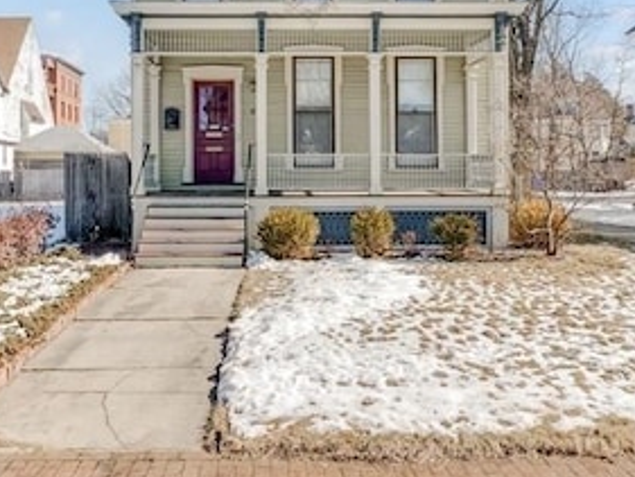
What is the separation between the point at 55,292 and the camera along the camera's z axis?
879cm

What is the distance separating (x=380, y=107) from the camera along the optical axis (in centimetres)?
1456

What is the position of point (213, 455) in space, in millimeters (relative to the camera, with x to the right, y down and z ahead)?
(-643, 1306, 4814)

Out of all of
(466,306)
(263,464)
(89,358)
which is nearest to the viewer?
(263,464)

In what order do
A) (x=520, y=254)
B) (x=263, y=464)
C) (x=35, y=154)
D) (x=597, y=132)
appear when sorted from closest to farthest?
(x=263, y=464)
(x=520, y=254)
(x=597, y=132)
(x=35, y=154)

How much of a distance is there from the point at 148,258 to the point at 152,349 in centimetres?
491

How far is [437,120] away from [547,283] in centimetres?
585

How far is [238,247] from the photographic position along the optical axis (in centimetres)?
1230

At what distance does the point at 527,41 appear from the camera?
18949 mm

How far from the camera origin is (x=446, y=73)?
49.5 ft

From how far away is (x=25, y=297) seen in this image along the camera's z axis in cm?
844

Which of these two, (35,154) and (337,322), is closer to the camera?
(337,322)

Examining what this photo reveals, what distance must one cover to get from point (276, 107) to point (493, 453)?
10852 millimetres

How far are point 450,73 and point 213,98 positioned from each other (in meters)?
4.79

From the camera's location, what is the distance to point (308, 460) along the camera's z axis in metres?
4.77

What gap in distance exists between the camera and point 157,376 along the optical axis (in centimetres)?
635

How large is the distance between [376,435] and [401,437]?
0.51 ft

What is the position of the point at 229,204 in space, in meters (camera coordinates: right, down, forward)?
(-1.54, -0.60, 13.19)

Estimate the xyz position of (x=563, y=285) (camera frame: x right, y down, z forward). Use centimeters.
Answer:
(310, 57, 997)

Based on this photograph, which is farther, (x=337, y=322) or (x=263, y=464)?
(x=337, y=322)

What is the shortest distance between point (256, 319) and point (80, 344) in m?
1.73

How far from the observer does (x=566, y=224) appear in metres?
13.0
